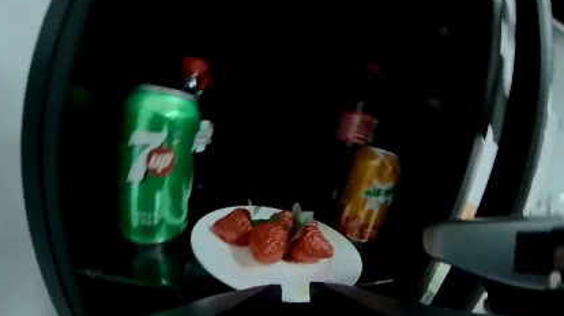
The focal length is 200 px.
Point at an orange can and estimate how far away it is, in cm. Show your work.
Pixel: (369, 192)
Edge pixels: (344, 187), (390, 204)
Size in pixels = √((390 − 344)² + (204 − 187)²) = 49 px
True size ≈ 5.6 cm
Distance = focal length × true size / size in pixels = 200 × 5.6 / 49 = 22.9 cm
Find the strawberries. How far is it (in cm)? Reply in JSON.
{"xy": [275, 236], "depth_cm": 14.8}
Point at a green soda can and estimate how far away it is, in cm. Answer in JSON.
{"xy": [158, 168], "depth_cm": 12.3}
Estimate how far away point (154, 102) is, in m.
0.114
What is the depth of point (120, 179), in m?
0.117
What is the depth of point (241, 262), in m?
0.144
